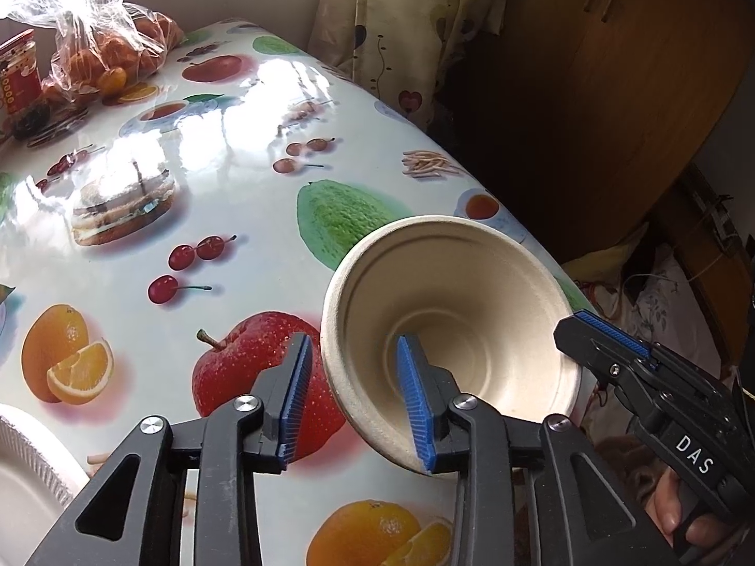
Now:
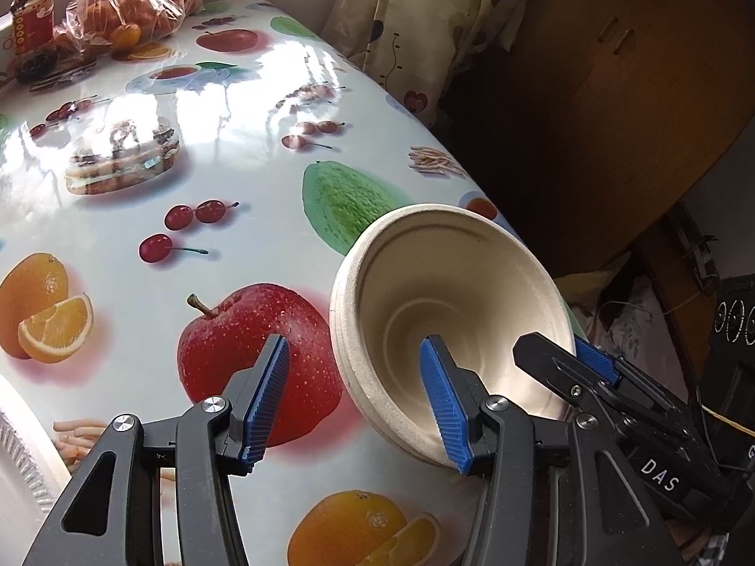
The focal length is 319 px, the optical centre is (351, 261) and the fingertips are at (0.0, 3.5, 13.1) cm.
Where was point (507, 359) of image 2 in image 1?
[513, 358]
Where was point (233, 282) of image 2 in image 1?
[237, 315]
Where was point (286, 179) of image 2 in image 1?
[281, 204]
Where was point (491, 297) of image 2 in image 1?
[489, 300]
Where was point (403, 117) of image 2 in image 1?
[395, 122]
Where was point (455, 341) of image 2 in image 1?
[456, 345]
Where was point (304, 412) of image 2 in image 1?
[313, 430]
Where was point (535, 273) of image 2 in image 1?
[533, 270]
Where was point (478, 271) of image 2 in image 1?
[472, 276]
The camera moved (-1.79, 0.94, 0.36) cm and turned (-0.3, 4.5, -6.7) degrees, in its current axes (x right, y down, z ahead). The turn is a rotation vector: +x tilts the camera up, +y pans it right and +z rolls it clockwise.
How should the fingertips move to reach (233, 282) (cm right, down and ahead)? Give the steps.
Same point in image 1: (237, 315)
Lens distortion: small
With the camera's turn undone = (237, 315) rotated by (0.3, -4.5, 6.7) degrees = (202, 299)
Shift in x = 202 - 233 = -31 px
Pixels from centre = 202 - 351 = -149 px
Depth = (focal length × move right - pixels from centre × move ahead) / shift = (319 × (-1.79) - (-149) × 0.36) / (-31) = (-571.01 - (-53.64)) / (-31) = -517.37 / (-31) = 16.7 cm
Right of the camera ≈ -6.5 cm
Down from the camera ≈ 1.2 cm
Offset = (right, down, depth) - fingertips = (-6.5, 1.2, 16.7) - (0.0, 3.5, 13.1) = (-6.5, -2.3, 3.6) cm
Is that point where the fingertips would close? no
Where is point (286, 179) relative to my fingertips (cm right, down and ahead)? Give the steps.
Same point in image 1: (281, 204)
Lens distortion: small
With the camera's turn undone = (281, 204) rotated by (0.3, -4.5, 6.7) degrees = (262, 192)
Shift in x = 262 - 286 = -24 px
Pixels from centre = 262 - 351 = -89 px
Depth = (focal length × move right - pixels from centre × move ahead) / shift = (319 × (-1.79) - (-89) × 0.36) / (-24) = (-571.01 - (-32.04)) / (-24) = -538.97 / (-24) = 22.5 cm
Right of the camera ≈ -4.8 cm
Down from the camera ≈ -6.0 cm
Offset = (right, down, depth) - fingertips = (-4.8, -6.0, 22.5) - (0.0, 3.5, 13.1) = (-4.8, -9.5, 9.4) cm
Is that point where the fingertips would close? no
